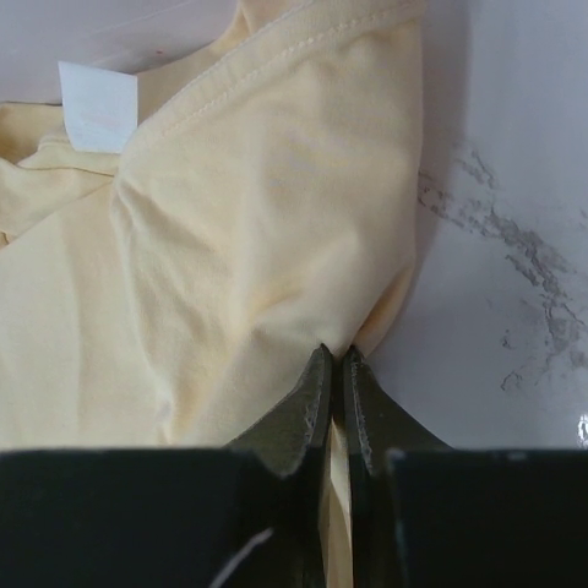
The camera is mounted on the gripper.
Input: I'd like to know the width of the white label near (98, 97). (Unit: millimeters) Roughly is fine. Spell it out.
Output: twenty-four millimetres
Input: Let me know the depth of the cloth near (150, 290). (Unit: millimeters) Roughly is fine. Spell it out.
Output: one hundred sixty-three millimetres
